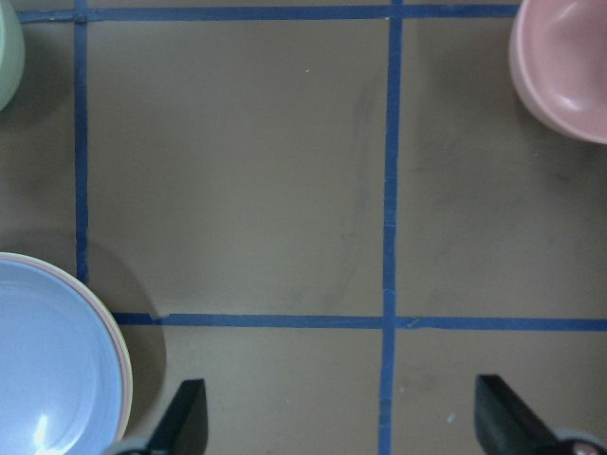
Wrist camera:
depth excess of the point at column 352, row 227 over the point at column 511, row 428 (metres): 0.219
distance camera to the point at column 258, row 191 (metres): 0.339
the point at column 120, row 259 camera depth (metres): 0.345
the point at column 524, row 173 distance from viewpoint (metres): 0.332
3D dist the point at column 120, row 259 to the point at column 511, row 428 (metres): 0.303
the point at column 25, row 288 distance from lens (metres): 0.337
